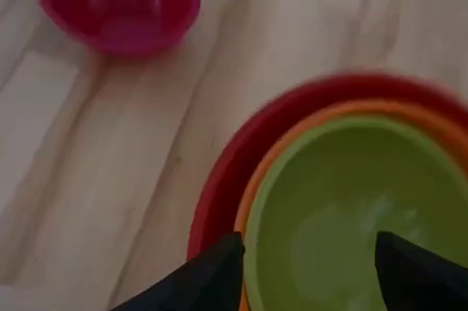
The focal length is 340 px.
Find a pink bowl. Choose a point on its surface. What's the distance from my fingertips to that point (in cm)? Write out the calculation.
Where the fingertips would meet: pixel (317, 250), depth ≈ 11.0 cm
Pink bowl: pixel (129, 27), depth ≈ 29.5 cm
Forward = object depth - fingertip depth = 29.5 - 11.0 = 18.5 cm
Right of the fingertips ≈ -14.8 cm
Down from the fingertips ≈ -16.4 cm
Straight-line distance = √(forward² + right² + down²) = √(18.5² + (-14.8)² + (-16.4)²) = 28.8 cm
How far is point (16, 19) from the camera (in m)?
0.277
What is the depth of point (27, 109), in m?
0.262
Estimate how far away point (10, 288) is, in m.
0.232
